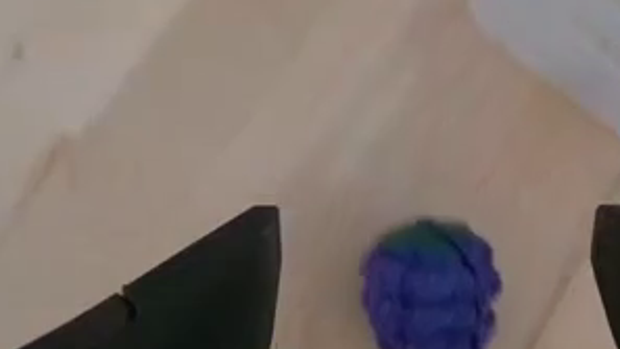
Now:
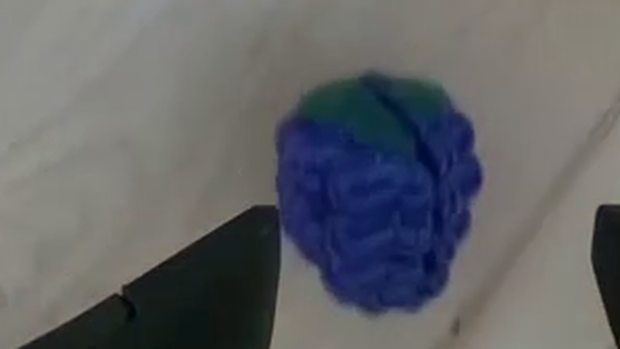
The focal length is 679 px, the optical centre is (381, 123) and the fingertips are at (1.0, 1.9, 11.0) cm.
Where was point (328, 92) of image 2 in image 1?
[395, 229]
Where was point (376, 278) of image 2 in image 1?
out of view
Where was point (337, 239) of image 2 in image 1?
[410, 325]
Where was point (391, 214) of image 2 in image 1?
[444, 305]
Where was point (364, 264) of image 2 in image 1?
[424, 347]
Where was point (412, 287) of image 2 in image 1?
out of view
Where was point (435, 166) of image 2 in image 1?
[472, 268]
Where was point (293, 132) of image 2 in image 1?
[375, 257]
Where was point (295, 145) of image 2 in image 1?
[377, 263]
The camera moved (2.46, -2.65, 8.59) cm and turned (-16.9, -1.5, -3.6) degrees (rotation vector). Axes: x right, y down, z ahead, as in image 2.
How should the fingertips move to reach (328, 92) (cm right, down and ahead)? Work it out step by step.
Same point in image 1: (395, 229)
Lens distortion: small
With the camera's turn undone = (395, 229) rotated by (16.9, 1.5, 3.6) degrees = (413, 29)
Parallax in x = 413 - 328 = 85 px
Pixels from centre = 413 - 381 = 32 px
Depth = (focal length * move right - pixels from centre * move ahead) / parallax = (679 * 2.46 - 32 * 8.59) / 85 = (1670.34 - 274.88) / 85 = 1395.46 / 85 = 16.4 cm
Right of the camera = (x - centre x) * depth / focal length = (328 - 381) * 16.4 / 679 = -1.3 cm
Down from the camera = (y - centre y) * depth / focal length = (92 - 123) * 16.4 / 679 = -0.7 cm
Offset = (right, down, depth) - fingertips = (-1.3, -0.7, 16.4) - (1.0, 1.9, 11.0) = (-2.3, -2.6, 5.4) cm
Would the fingertips close on that exact spot? no
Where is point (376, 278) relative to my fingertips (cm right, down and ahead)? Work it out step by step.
Same point in image 1: out of view, so can't triangulate
Estimated depth ≈ 15.4 cm
Right of the camera = (x - centre x) * depth / focal length = (376 - 381) * 15.4 / 679 = -0.1 cm
Down from the camera = (y - centre y) * depth / focal length = (278 - 123) * 15.4 / 679 = 3.5 cm
Offset = (right, down, depth) - fingertips = (-0.1, 3.5, 15.4) - (1.0, 1.9, 11.0) = (-1.1, 1.6, 4.4) cm
Would the fingertips close on that exact spot? no
